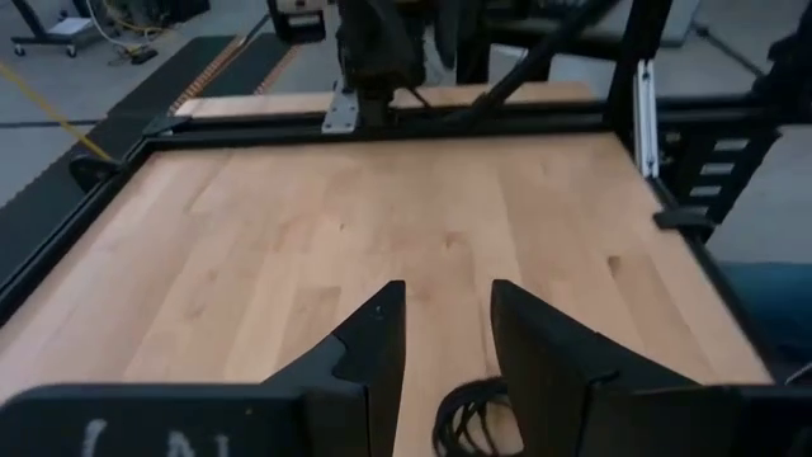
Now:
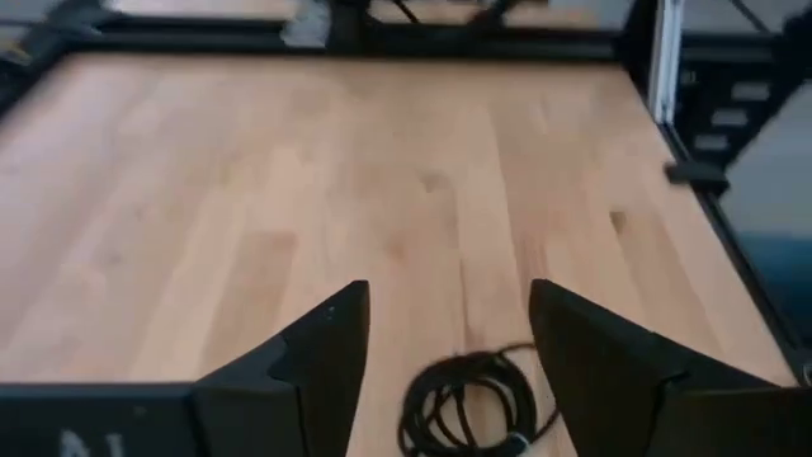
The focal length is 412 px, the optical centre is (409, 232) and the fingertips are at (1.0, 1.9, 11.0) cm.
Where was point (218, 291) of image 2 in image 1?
[279, 335]
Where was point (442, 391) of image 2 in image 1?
[468, 408]
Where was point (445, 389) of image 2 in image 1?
[471, 406]
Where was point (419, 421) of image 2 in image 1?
[450, 434]
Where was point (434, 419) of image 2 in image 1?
[462, 432]
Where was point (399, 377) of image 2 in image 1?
[432, 400]
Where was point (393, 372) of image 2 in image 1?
[429, 396]
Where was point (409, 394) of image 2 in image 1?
[440, 409]
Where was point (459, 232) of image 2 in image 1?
[476, 281]
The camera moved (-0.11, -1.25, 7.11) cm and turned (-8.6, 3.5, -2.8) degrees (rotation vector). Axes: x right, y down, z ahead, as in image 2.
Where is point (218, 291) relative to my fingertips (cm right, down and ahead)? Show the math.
In image 1: (279, 335)
Lens distortion: small
With the camera's turn undone = (279, 335) rotated by (8.6, -3.5, 2.8) degrees = (251, 266)
Shift in x = 251 - 218 = 33 px
Pixels from centre = 251 - 409 = -158 px
Depth = (focal length × move right - pixels from centre × move ahead) / shift = (412 × (-0.11) - (-158) × 7.11) / 33 = (-45.32 - (-1123.38)) / 33 = 1078.06 / 33 = 32.7 cm
Right of the camera = (x - centre x) × depth / focal length = (218 - 409) × 32.7 / 412 = -15.2 cm
Down from the camera = (y - centre y) × depth / focal length = (291 - 232) × 32.7 / 412 = 4.7 cm
Offset = (right, down, depth) - fingertips = (-15.2, 4.7, 32.7) - (1.0, 1.9, 11.0) = (-16.2, 2.8, 21.7) cm
Would closing now pinch that exact spot? no
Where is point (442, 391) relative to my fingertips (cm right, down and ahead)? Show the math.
In image 1: (468, 408)
Lens distortion: small
With the camera's turn undone = (468, 408) rotated by (8.6, -3.5, 2.8) degrees = (433, 340)
Shift in y = 340 - 391 = -51 px
Pixels from centre = 340 - 232 = 108 px
Depth = (focal length × move down - pixels from centre × move ahead) / shift = (412 × (-1.25) - 108 × 7.11) / (-51) = (-515 - 767.88) / (-51) = -1282.88 / (-51) = 25.2 cm
Right of the camera = (x - centre x) × depth / focal length = (442 - 409) × 25.2 / 412 = 2.0 cm
Down from the camera = (y - centre y) × depth / focal length = (391 - 232) × 25.2 / 412 = 9.7 cm
Offset = (right, down, depth) - fingertips = (2.0, 9.7, 25.2) - (1.0, 1.9, 11.0) = (1.0, 7.8, 14.2) cm
Would closing now pinch that exact spot? no
